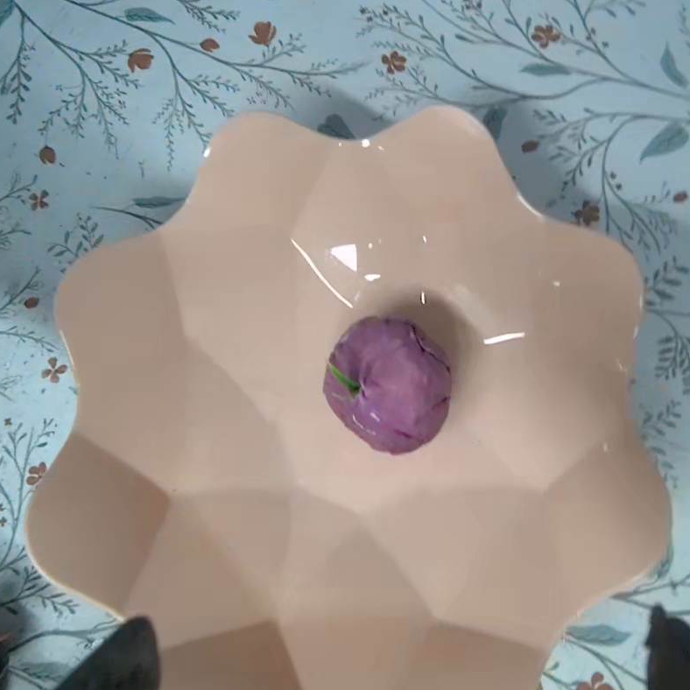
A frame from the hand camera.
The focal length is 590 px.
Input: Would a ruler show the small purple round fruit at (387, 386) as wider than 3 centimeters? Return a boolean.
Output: True
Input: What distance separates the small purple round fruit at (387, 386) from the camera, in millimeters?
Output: Somewhere near 240 millimeters.
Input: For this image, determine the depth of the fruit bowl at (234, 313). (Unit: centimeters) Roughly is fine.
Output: I'd estimate 29 centimeters.
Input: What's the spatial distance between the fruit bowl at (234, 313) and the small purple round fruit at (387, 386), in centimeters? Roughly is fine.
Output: approx 9 centimeters
